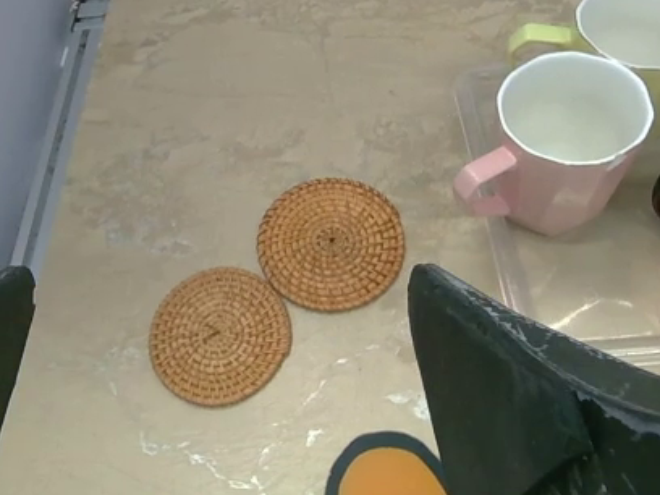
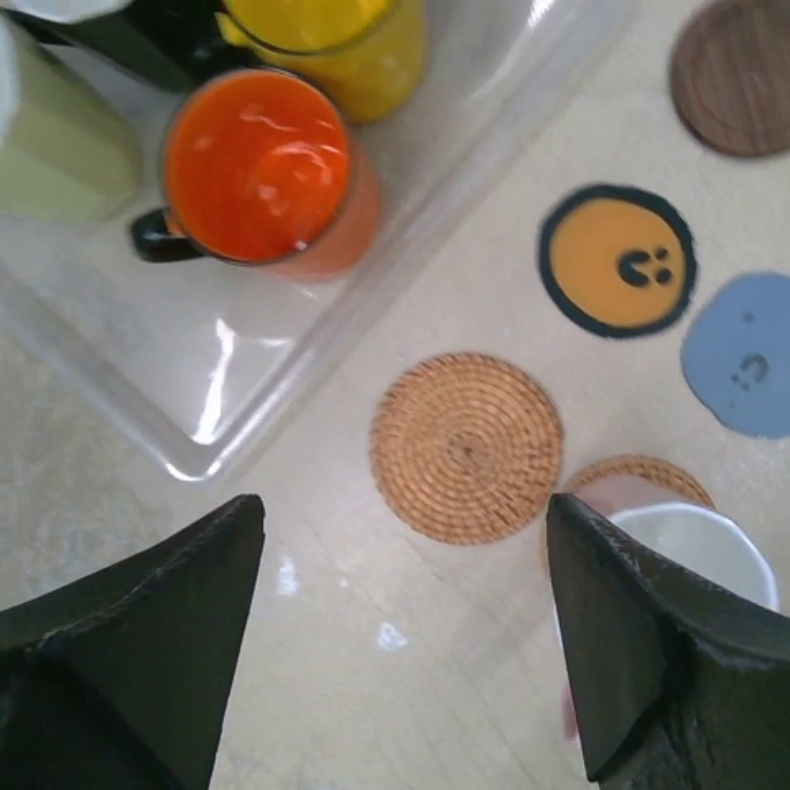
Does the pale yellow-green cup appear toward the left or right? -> Left
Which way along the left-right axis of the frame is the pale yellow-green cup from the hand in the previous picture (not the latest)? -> Right
